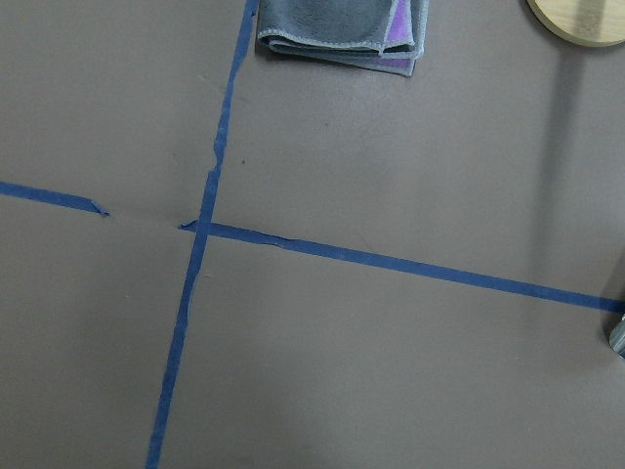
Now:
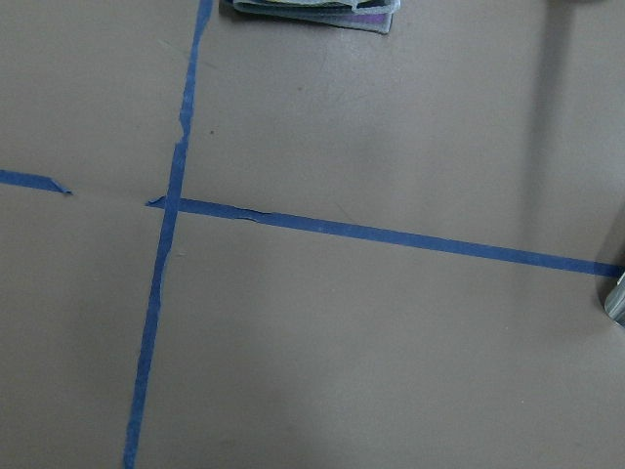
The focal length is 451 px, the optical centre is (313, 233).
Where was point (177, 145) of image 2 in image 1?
[210, 172]
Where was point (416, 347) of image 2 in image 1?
[428, 373]
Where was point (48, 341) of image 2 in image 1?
[79, 354]
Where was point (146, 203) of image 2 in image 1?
[179, 226]
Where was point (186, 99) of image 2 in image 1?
[220, 130]
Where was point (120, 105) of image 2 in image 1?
[159, 133]
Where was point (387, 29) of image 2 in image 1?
[410, 73]
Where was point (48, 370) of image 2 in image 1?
[77, 382]
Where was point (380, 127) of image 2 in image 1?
[400, 163]
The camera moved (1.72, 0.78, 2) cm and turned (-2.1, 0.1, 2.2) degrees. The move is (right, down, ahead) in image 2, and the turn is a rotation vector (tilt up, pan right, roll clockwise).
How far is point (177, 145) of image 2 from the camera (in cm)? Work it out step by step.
In image 1: (210, 172)
Lens distortion: small
With the camera's turn undone = (210, 172) rotated by (2.1, -0.1, -2.2) degrees = (206, 159)
Shift in x = 206 − 177 = 29 px
Pixels from centre = 206 − 313 = -107 px
Depth = (focal length × move right − pixels from centre × move ahead) / shift = (451 × 1.72 − (-107) × 2) / 29 = (775.72 − (-214)) / 29 = 989.72 / 29 = 34.1 cm
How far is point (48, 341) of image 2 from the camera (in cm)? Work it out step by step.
In image 1: (79, 354)
Lens distortion: small
With the camera's turn undone = (79, 354) rotated by (2.1, -0.1, -2.2) degrees = (85, 345)
Shift in x = 85 − 48 = 37 px
Pixels from centre = 85 − 313 = -228 px
Depth = (focal length × move right − pixels from centre × move ahead) / shift = (451 × 1.72 − (-228) × 2) / 37 = (775.72 − (-456)) / 37 = 1231.72 / 37 = 33.3 cm
